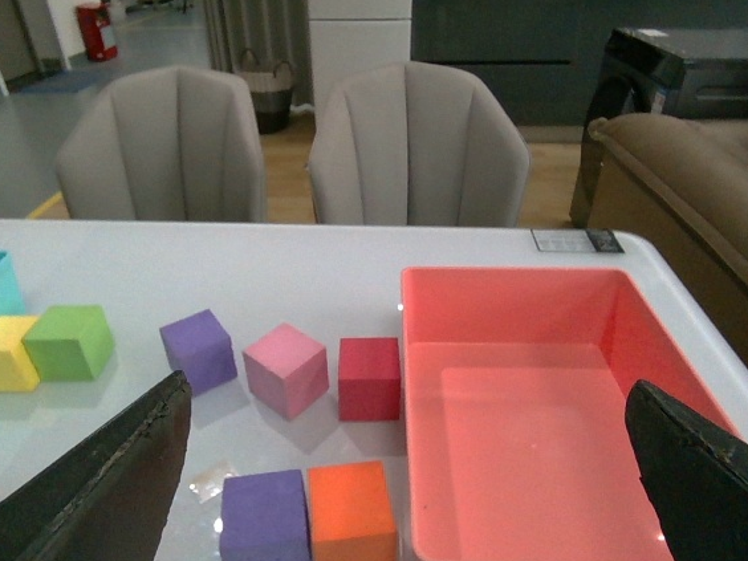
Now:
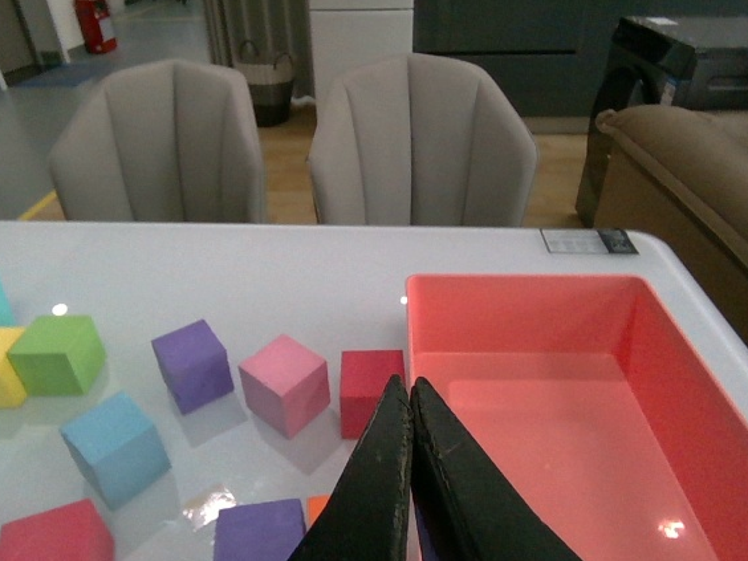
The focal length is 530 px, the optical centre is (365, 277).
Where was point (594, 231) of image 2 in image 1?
[583, 231]
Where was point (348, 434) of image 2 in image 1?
[345, 416]
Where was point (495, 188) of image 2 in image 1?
[489, 192]
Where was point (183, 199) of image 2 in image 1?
[186, 201]
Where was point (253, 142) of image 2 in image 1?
[255, 146]
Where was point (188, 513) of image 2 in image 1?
[195, 488]
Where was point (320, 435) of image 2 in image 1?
[319, 418]
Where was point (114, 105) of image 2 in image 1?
[120, 109]
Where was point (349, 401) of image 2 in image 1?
[347, 384]
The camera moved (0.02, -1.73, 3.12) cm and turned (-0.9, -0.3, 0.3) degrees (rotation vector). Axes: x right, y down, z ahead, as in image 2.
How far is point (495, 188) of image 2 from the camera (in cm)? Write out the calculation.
Same point in image 1: (489, 192)
Lens distortion: small
Without the rotation = (489, 192) rotated by (0.9, 0.3, -0.3) degrees = (492, 183)
Shift in y = 183 − 188 = -5 px, too small to triangulate
Depth by eye ≈ 110.9 cm
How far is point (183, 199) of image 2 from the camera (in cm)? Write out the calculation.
Same point in image 1: (186, 201)
Lens distortion: small
Without the rotation = (186, 201) rotated by (0.9, 0.3, -0.3) degrees = (188, 194)
Shift in x = 188 − 183 = 5 px, too small to triangulate
Depth by eye ≈ 121.5 cm
